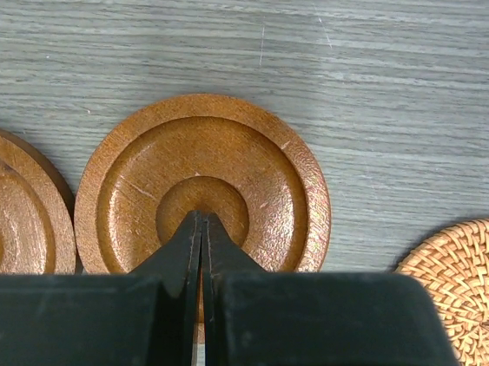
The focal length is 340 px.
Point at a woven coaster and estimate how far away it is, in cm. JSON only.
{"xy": [449, 262], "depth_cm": 15.3}
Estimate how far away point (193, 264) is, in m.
0.088
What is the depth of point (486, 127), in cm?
15.2
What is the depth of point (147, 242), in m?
0.148
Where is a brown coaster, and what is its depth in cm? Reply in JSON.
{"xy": [206, 153], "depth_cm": 14.3}
